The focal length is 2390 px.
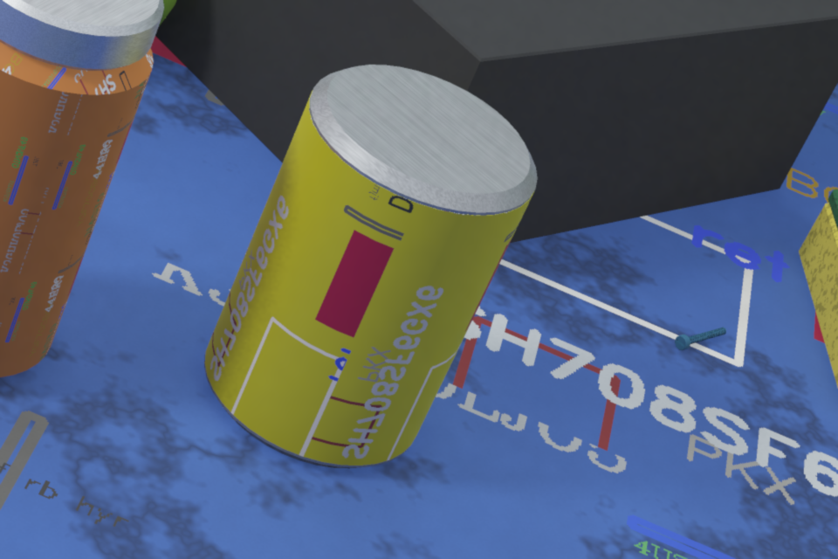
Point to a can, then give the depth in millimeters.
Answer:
[367,265], 710 millimeters

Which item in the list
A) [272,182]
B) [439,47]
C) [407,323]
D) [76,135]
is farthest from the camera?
[272,182]

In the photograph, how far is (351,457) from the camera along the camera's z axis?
752 mm

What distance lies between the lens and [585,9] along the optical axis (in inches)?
34.63

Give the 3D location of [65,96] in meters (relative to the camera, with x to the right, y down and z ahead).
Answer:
(-0.098, -0.051, 0.664)

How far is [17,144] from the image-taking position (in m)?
0.671

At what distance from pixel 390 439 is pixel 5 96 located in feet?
0.568

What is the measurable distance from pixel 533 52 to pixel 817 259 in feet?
0.627

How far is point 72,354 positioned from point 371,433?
3.85 inches

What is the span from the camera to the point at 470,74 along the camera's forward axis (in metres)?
0.820

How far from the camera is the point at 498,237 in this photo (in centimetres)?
71.9

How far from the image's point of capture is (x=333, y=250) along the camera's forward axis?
2.335 ft

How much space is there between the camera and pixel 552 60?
84.6 cm

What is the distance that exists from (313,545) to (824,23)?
0.355 metres

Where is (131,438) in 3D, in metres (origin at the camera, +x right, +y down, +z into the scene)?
(-0.088, 0.049, 0.733)

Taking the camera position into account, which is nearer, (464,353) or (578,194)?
(464,353)

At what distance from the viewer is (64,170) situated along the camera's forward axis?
2.234 ft

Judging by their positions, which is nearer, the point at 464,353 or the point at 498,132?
the point at 498,132
